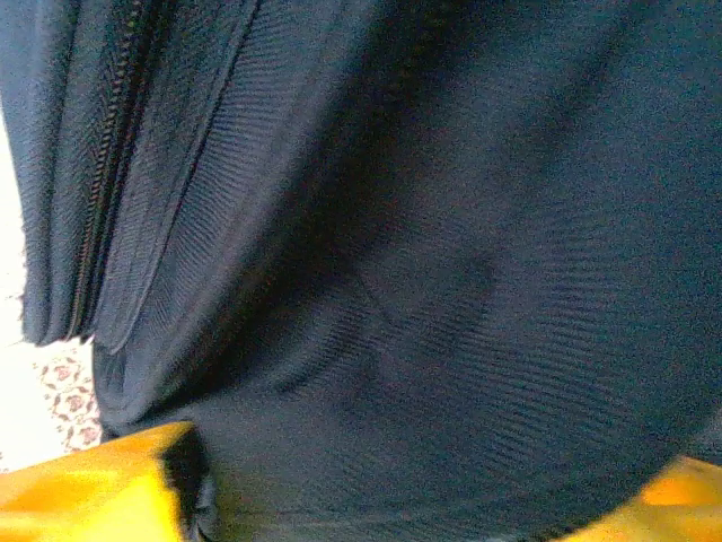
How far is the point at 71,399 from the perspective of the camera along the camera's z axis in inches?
28.07

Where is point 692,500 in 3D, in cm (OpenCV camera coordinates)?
(5.0, 3.4, 6.6)

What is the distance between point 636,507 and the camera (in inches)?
2.35

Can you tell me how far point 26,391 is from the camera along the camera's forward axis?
0.698 metres

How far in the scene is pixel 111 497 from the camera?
6.4 centimetres

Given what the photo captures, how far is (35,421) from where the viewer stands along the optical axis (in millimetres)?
679

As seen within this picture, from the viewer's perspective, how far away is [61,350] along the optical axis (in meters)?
0.748

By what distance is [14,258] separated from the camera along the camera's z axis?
596mm

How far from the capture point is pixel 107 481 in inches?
2.68

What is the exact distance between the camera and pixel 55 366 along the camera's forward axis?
731mm

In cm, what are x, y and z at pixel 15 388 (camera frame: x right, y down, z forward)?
(-54.8, 17.9, 69.5)
